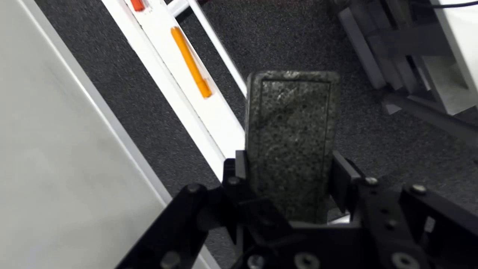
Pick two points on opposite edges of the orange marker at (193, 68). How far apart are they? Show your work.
Real size ~ 13.7 cm
Edge pixels: (173, 27), (208, 97)
Apparent size = sqrt((208 - 173)**2 + (97 - 27)**2) = 78 px
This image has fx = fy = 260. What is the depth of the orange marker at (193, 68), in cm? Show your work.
Distance from the camera = focal length * real size / apparent size = 260 * 13.7 / 78 = 45.7 cm
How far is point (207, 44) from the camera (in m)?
1.229
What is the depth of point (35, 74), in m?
0.244
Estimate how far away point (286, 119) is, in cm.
14.6
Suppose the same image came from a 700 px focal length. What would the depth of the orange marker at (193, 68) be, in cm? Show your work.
Distance from the camera = focal length * real size / apparent size = 700 * 13.7 / 78 = 122.9 cm
